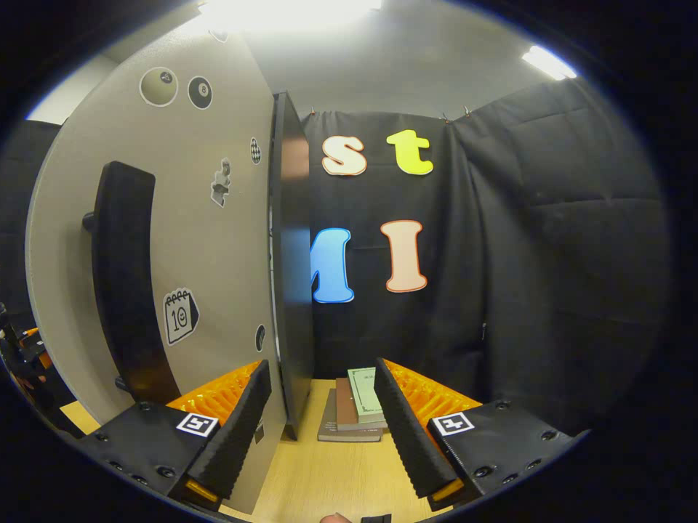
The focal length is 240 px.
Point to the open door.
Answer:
[204,240]

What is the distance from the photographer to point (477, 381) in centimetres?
69.8

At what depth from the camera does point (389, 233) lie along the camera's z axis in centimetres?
83.8

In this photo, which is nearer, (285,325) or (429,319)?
(285,325)

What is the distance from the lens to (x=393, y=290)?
0.838 m

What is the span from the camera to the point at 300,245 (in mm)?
519

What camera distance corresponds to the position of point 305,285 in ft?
1.895

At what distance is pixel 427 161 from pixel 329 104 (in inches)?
21.01

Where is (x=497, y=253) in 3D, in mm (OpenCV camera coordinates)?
(506, -32, 668)

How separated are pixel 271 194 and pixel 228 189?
0.459 ft

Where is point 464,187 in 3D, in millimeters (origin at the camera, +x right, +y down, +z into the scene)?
(465, -333, 797)

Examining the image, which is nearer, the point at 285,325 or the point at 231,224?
the point at 231,224

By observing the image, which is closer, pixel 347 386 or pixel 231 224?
pixel 231 224

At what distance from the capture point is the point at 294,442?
15.84 inches

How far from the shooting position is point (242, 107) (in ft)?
0.705

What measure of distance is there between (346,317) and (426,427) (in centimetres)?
77.3

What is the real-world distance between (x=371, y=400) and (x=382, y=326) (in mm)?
365

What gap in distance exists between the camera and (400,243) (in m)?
0.839
